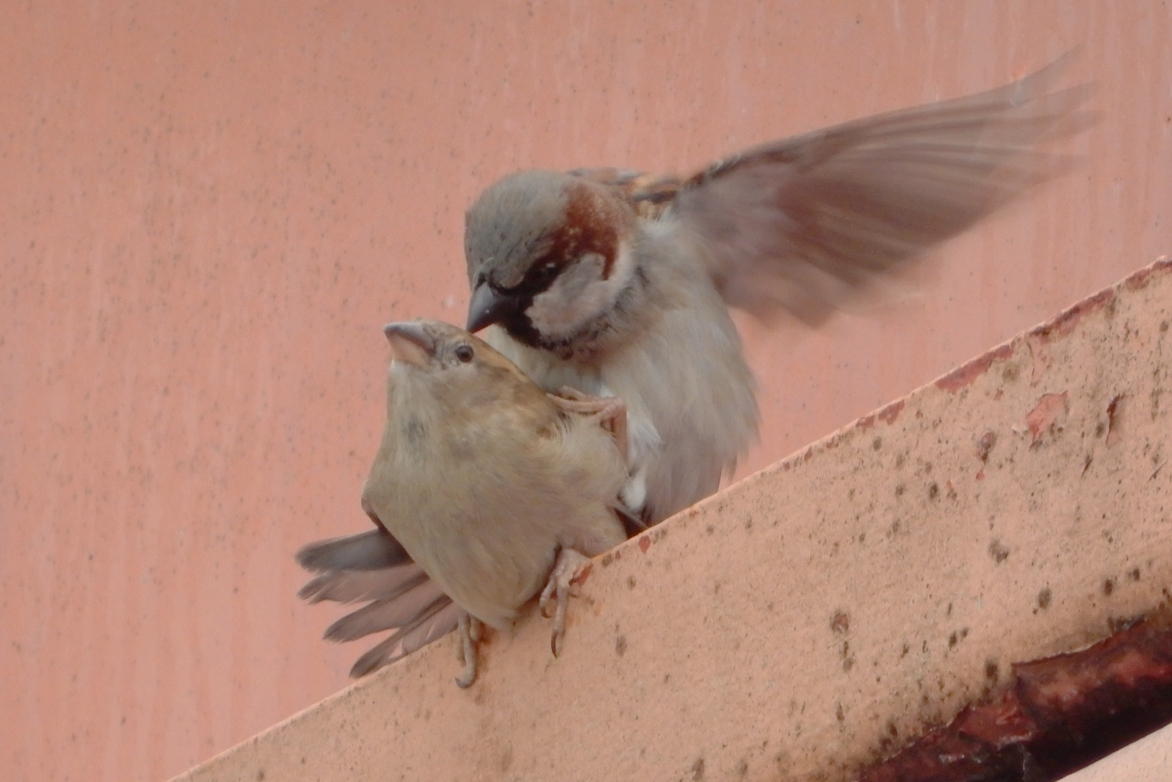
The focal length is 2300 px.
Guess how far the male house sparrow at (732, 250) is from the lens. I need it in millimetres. 442mm.
